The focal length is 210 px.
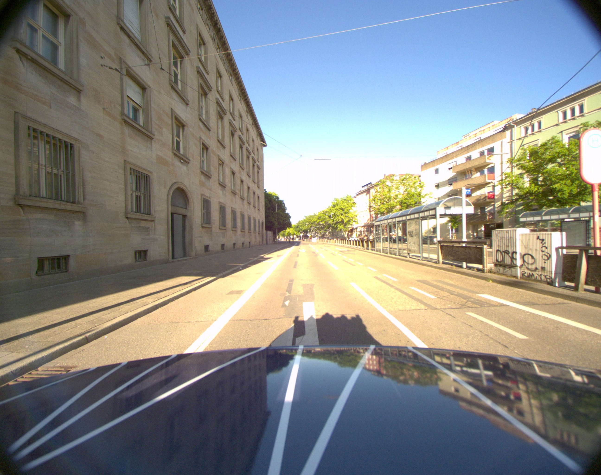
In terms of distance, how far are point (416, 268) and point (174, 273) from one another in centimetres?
1119

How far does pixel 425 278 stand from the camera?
7.79 metres

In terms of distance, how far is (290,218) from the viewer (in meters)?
69.8

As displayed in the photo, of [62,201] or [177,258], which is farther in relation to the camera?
[177,258]

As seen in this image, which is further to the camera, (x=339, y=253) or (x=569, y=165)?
(x=569, y=165)

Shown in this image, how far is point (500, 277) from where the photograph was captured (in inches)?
260

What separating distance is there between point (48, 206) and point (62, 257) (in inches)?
61.8

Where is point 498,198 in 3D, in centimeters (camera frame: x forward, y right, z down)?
(2979, 2775, -577)

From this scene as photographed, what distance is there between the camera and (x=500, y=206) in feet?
81.2

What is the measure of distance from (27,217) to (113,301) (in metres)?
3.39

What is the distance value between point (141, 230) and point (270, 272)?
6245mm

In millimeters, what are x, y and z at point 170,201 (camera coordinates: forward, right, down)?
(11820, -7377, -2139)

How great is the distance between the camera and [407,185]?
4047 cm

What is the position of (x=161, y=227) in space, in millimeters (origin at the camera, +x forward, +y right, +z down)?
(11141, -7393, -655)

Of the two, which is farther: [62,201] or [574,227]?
[574,227]

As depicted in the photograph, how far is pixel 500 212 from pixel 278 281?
29.9 m

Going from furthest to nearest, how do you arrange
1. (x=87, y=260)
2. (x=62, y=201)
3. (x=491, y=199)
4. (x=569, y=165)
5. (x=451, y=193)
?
1. (x=451, y=193)
2. (x=491, y=199)
3. (x=569, y=165)
4. (x=87, y=260)
5. (x=62, y=201)

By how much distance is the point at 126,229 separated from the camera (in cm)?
896

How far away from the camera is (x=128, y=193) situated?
30.2 ft

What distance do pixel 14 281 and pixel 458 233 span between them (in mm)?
45500

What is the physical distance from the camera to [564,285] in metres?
5.03

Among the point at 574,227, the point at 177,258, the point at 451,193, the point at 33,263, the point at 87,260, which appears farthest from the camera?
the point at 451,193

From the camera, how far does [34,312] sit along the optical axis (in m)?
4.56
